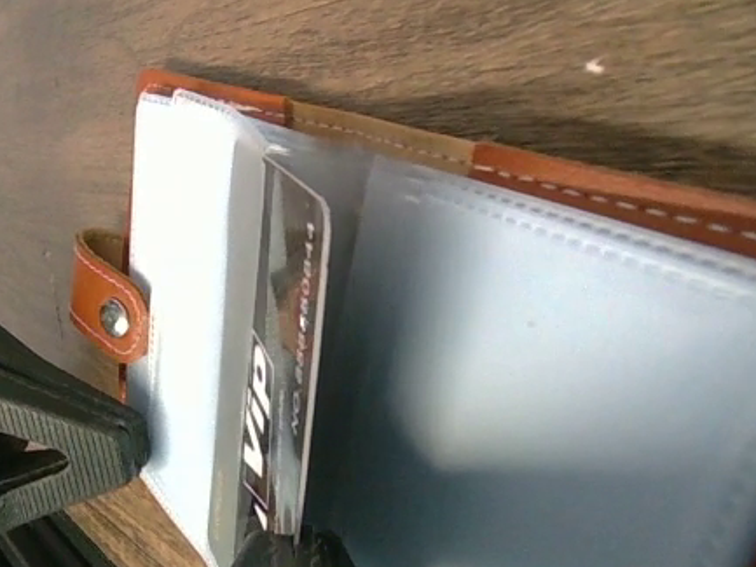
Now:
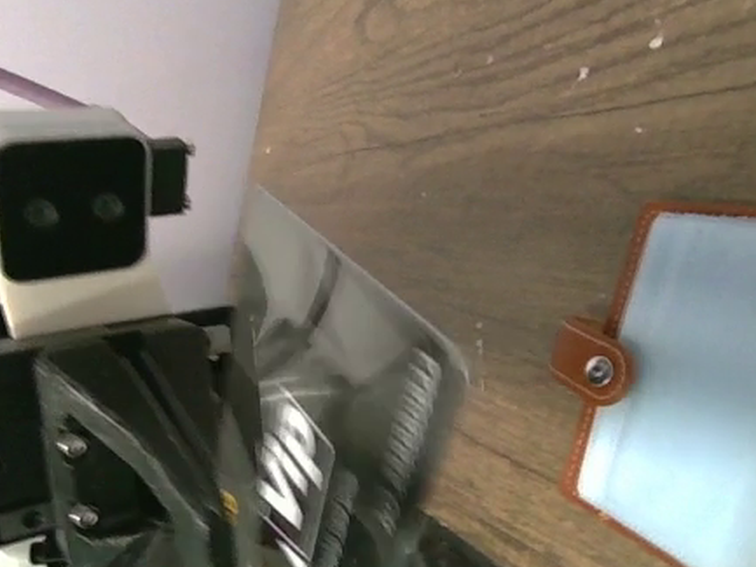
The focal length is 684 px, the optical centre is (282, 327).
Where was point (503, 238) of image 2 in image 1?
[49, 136]
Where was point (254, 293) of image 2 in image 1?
moved
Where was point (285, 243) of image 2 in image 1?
moved
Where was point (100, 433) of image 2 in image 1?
moved
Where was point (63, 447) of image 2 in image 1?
moved
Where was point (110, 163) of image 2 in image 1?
moved
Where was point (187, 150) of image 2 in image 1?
moved
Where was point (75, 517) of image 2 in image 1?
moved
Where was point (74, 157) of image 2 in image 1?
moved
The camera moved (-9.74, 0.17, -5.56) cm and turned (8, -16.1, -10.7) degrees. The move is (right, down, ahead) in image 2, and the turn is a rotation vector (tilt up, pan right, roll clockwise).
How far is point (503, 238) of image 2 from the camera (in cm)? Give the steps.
Match in image 1: (49, 136)
Lens distortion: small
Without the rotation = (49, 136) rotated by (-8, 16.1, 10.7) degrees = (280, 223)
Parallax in x = 280 − 503 = -223 px
Pixels from centre = 280 − 282 = -2 px
Depth = (focal length × move right − pixels from centre × move ahead) ÷ parallax = (684 × (-9.74) − (-2) × (-5.56)) ÷ (-223) = (-6662.16 − 11.12) ÷ (-223) = -6673.28 ÷ (-223) = 29.9 cm
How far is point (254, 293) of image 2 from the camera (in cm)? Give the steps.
Match in image 1: it moved, so can't triangulate
Depth by eye ≈ 11.9 cm
